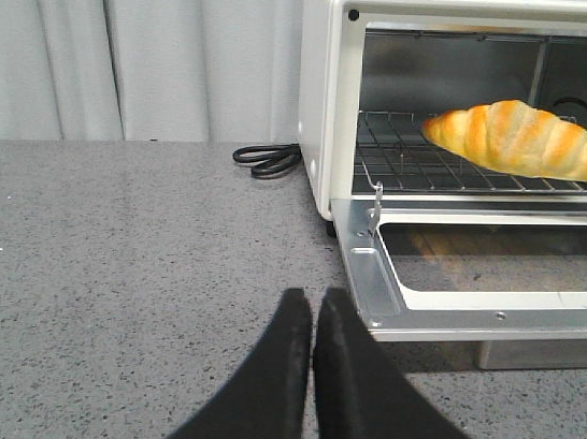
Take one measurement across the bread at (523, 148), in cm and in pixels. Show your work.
Actual size ~ 5.3 cm
Opposite edges: (515, 174), (537, 110)
Size in pixels = sqrt((537 - 515)**2 + (174 - 110)**2) = 68 px
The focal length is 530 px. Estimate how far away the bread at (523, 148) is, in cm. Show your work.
Distance from the camera = focal length * actual size / size in pixels = 530 * 5.3 / 68 = 41.3 cm
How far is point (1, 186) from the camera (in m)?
0.524
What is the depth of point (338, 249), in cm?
44.2
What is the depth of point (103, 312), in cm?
35.1
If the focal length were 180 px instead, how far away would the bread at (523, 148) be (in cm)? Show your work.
Distance from the camera = focal length * actual size / size in pixels = 180 * 5.3 / 68 = 14.0 cm
